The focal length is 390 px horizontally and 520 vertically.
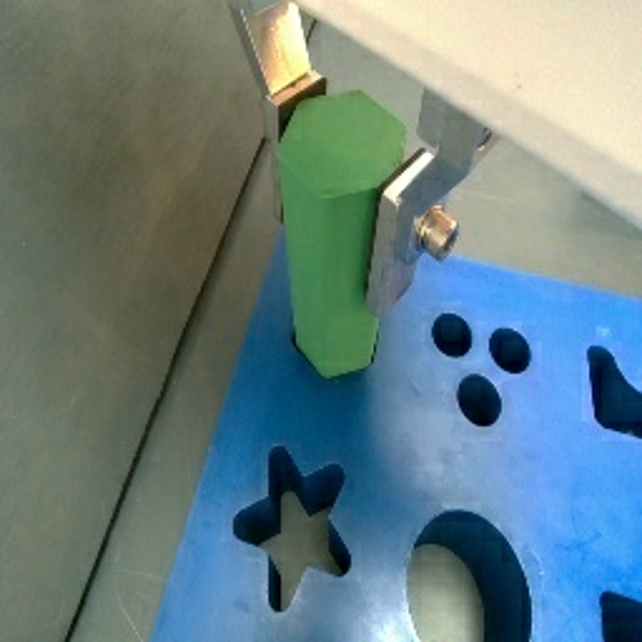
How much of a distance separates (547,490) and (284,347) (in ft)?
0.393

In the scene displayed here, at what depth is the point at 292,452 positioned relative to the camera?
166 mm

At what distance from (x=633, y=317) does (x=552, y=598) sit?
112 millimetres

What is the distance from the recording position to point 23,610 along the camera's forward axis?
17.0 centimetres

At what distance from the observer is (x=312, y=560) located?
0.192 metres

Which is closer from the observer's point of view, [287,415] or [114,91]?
[287,415]

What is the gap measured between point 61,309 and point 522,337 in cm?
22.8

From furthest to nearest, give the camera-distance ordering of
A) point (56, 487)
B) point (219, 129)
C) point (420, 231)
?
point (219, 129) > point (56, 487) > point (420, 231)

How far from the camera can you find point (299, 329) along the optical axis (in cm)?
17.3

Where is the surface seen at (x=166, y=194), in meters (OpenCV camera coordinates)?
(-0.095, -0.063, 0.254)

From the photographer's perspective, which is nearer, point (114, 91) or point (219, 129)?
point (114, 91)

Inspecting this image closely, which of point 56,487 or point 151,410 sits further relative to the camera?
point 151,410

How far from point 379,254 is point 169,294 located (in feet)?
0.549

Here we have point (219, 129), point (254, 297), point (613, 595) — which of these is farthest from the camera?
point (219, 129)

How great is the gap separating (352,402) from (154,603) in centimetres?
12.2

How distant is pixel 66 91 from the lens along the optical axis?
0.714 feet

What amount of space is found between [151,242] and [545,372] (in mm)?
222

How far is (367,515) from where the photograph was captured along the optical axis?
154 millimetres

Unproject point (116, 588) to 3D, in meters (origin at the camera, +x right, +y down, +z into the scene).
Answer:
(-0.097, 0.098, 0.192)

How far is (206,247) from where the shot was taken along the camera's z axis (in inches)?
10.66

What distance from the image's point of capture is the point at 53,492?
0.604ft

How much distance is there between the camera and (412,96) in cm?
35.0

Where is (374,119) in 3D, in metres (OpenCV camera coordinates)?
(0.020, -0.049, 0.125)
